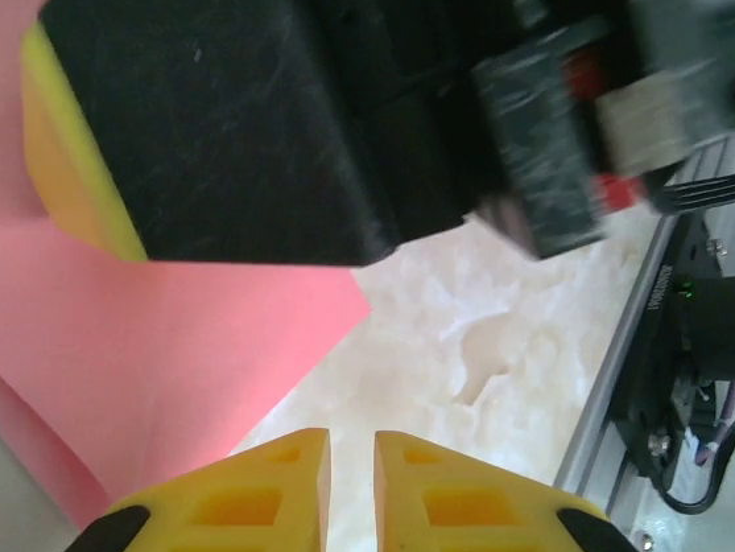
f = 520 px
Let me know whether the marbled table @ (490, 328) is farther from the camera than 100 millimeters.
yes
What's the depth to pixel (118, 407)? No need to be exact.
Roughly 111 millimeters from the viewpoint.
How far does the camera sit from pixel (16, 101)? No need to be exact.
Maybe 102 millimeters.
What's the 3D distance the marbled table @ (490, 328) to pixel (306, 213)? No need to be exact.
I get 156 millimeters.
Depth ordering question: pixel (136, 28) in front of pixel (54, 424) relative to the camera?
yes
checking depth order, pixel (634, 309) or pixel (306, 213) nearer the camera?
Pixel (306, 213) is closer.
